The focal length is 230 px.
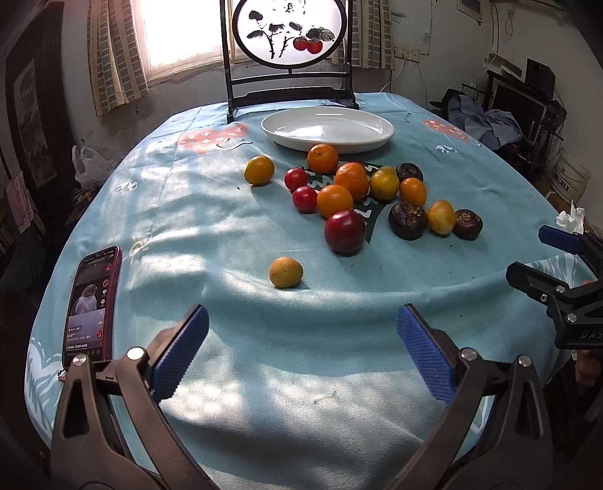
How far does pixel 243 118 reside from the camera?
0.531 m

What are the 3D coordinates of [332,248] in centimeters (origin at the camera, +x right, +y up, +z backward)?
(2.9, -0.9, -21.5)

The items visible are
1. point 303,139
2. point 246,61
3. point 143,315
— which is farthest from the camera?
point 246,61

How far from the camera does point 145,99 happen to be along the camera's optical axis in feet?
2.958

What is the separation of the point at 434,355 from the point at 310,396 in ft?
0.286

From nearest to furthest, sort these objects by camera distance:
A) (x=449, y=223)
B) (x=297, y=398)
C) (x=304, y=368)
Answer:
(x=297, y=398)
(x=304, y=368)
(x=449, y=223)

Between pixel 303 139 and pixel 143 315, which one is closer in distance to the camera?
pixel 143 315

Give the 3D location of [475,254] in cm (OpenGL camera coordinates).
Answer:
(19.6, -1.8, -20.7)

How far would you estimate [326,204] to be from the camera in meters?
0.239

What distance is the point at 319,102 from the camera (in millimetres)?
648

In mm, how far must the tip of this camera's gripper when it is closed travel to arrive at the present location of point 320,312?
35

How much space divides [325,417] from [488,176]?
0.454 m

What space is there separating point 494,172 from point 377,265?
0.380 metres

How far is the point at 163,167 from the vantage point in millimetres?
357

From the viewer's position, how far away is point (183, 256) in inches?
8.64

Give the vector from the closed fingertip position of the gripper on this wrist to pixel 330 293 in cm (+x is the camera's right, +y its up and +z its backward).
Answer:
(2.2, -0.6, -3.7)

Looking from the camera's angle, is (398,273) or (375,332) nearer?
(375,332)

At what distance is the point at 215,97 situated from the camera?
102.0cm

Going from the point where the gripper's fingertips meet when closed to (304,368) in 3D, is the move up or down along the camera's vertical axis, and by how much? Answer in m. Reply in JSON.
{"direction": "down", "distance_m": 0.054}

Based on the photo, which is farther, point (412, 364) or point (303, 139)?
point (303, 139)

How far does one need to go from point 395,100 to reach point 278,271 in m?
0.794

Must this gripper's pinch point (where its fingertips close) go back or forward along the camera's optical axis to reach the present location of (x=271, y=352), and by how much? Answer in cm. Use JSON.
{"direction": "forward", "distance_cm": 2.1}

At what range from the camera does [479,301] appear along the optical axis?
0.154 meters

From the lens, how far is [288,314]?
16.2cm

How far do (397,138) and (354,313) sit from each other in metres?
0.417

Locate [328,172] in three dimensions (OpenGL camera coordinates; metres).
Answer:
(0.037, 0.093, -0.310)

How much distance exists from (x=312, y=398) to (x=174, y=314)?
0.134 metres
